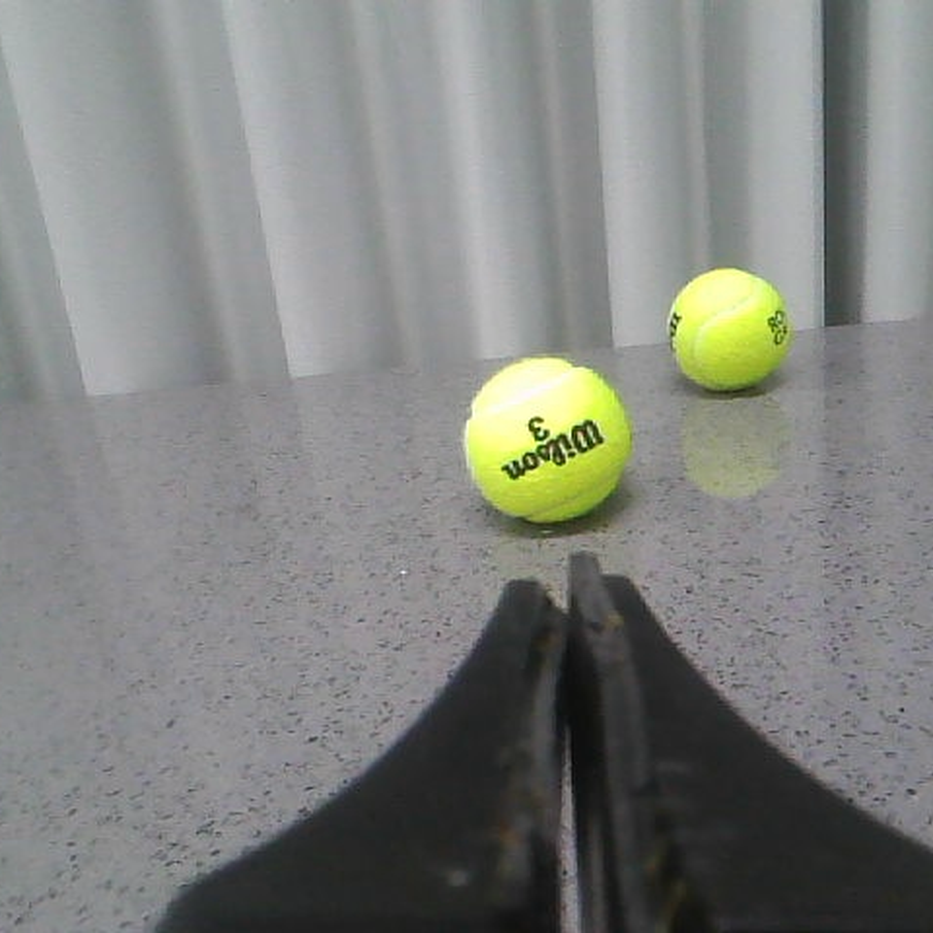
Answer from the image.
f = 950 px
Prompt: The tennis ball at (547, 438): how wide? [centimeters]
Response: 6.7 centimeters

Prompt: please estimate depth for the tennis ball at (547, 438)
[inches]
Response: 14.4 inches

